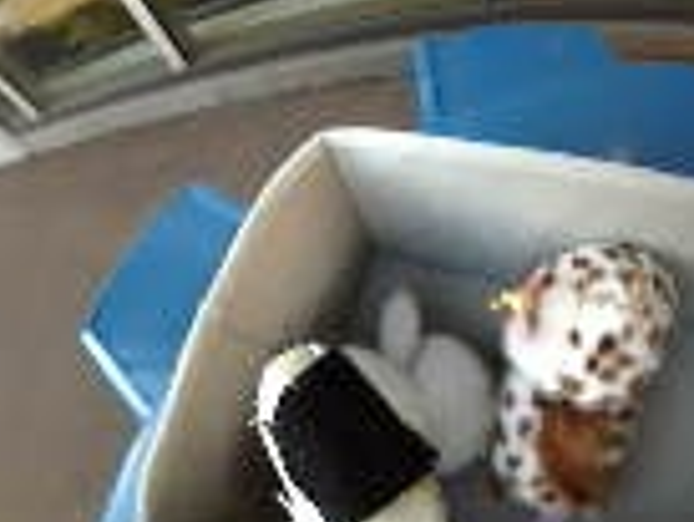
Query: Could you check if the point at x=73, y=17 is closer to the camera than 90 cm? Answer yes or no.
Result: No.
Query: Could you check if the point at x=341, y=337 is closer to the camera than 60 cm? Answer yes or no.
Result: Yes.
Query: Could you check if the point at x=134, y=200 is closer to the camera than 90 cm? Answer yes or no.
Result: No.
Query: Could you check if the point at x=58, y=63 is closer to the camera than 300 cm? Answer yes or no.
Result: Yes.
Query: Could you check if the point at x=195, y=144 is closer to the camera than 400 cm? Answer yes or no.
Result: Yes.
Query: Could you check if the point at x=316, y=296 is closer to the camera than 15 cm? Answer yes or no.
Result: No.
